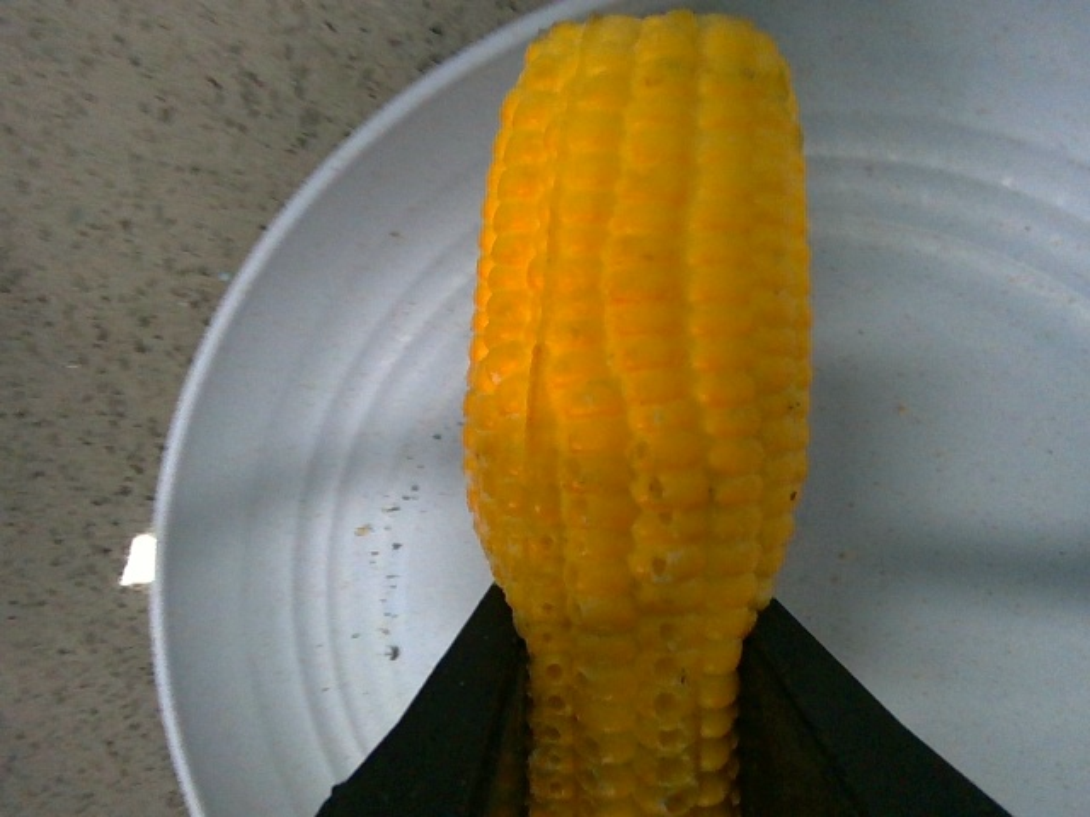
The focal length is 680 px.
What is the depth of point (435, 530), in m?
0.134
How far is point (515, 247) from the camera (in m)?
0.079
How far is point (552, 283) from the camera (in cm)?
7.4
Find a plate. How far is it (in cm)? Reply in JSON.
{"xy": [324, 574], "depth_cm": 13.6}
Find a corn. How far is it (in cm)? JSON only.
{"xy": [637, 399], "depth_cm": 7.1}
